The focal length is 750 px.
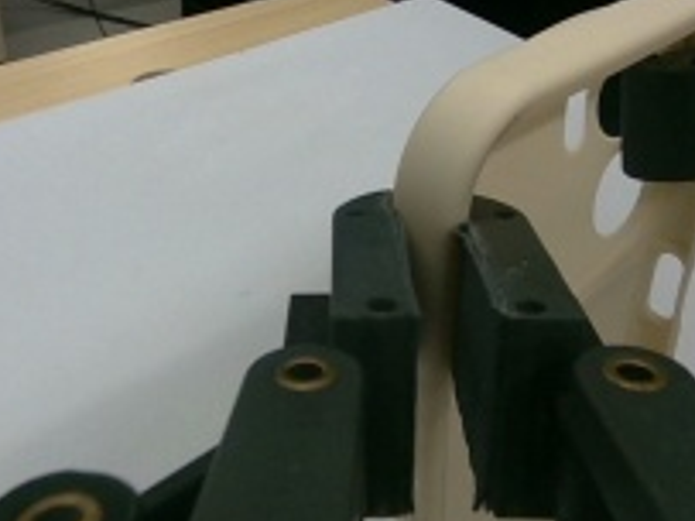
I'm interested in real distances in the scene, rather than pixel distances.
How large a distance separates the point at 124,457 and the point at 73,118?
0.741ft

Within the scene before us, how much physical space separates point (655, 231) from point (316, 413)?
5.77 inches

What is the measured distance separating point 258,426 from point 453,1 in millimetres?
1260

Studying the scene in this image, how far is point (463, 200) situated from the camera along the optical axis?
0.10 m

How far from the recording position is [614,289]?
0.19 m

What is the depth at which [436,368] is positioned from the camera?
0.359ft

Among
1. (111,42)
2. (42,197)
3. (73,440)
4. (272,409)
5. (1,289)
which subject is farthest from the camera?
(111,42)

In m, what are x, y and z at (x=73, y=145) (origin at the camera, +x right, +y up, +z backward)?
(-0.149, 0.063, -0.402)

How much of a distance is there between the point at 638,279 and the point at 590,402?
139mm

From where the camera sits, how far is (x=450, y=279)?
0.10 metres

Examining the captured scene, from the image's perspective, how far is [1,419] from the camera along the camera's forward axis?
275 millimetres

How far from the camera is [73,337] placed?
307mm

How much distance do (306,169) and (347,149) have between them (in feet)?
0.10

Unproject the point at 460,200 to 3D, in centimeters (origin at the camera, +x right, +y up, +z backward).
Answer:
(1.5, 0.8, -9.9)

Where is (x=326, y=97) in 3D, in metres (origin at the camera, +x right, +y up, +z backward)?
(-0.013, 0.104, -0.470)

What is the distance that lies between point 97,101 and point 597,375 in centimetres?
41.9

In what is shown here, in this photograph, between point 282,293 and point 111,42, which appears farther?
point 111,42

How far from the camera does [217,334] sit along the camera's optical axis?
31.8 centimetres

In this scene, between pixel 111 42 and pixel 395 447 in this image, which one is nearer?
pixel 395 447

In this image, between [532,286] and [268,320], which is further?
[268,320]

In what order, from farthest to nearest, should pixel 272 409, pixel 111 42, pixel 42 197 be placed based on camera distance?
pixel 111 42 > pixel 42 197 > pixel 272 409

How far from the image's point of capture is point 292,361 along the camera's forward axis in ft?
0.24

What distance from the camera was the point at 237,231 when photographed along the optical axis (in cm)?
36.7
